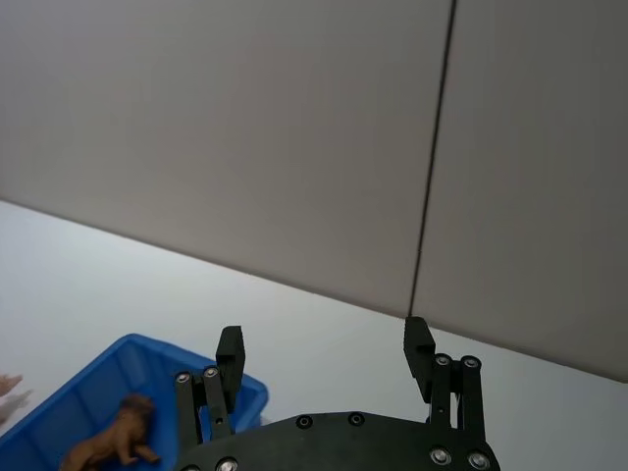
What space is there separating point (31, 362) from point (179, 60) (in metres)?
0.43

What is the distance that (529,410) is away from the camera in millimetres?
406

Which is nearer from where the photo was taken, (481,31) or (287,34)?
(481,31)

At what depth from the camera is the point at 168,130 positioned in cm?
57.9

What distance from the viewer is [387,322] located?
522mm

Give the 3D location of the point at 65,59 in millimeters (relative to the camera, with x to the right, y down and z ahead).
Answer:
(-389, -279, 604)

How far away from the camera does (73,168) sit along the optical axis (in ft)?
2.38

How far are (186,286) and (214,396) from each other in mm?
487

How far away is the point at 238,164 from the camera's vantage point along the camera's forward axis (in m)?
0.55

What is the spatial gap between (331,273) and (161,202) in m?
0.32

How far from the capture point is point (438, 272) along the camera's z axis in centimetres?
48.3

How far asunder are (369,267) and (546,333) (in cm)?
22.4

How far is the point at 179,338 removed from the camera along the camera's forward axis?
1.659 ft

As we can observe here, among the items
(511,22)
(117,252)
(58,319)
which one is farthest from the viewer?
(117,252)

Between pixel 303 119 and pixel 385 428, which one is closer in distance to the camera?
pixel 385 428

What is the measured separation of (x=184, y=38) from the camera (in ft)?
1.61

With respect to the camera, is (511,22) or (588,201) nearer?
(511,22)

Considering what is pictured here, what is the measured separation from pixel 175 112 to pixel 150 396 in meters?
0.38

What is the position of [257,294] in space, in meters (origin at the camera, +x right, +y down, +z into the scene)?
(-0.081, 0.087, 0.576)

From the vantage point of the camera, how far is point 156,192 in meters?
0.66

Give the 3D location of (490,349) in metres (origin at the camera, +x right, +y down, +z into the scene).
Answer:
(0.221, 0.141, 0.478)

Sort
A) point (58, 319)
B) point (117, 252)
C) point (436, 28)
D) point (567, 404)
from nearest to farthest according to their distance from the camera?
point (436, 28)
point (567, 404)
point (58, 319)
point (117, 252)

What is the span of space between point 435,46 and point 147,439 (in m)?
0.47
